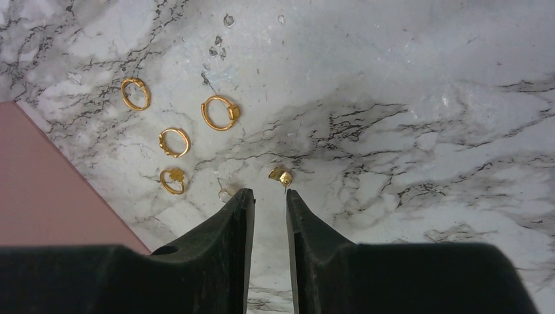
In this picture, how far from the camera is the marble bench located at (x=425, y=98)? A rough figure will do. Tell me briefly.
=> 14 cm.
Which one is more distant from the lens: the spot at pixel (x=269, y=198) or the spot at pixel (x=300, y=205)? Tell me briefly.
=> My answer is the spot at pixel (x=269, y=198).
whether the spot at pixel (x=239, y=128) is farther from the viewer than the spot at pixel (x=538, y=27)
=> yes
The spot at pixel (x=538, y=214) — depth? A rough figure will do. Tell me briefly.
=> Around 15 cm.
Do you think the pink box located at (x=52, y=196) or the spot at pixel (x=245, y=60) is closer to the camera? Tell me briefly.
=> I'd say the spot at pixel (x=245, y=60).
Quick sanity check: the spot at pixel (x=99, y=95) more than 8 cm out from the camera?
=> yes
Give an estimate of the distance between the spot at pixel (x=538, y=214) and the pink box located at (x=52, y=196). A rough figure will do. Tell me briefly.
=> Around 31 cm.
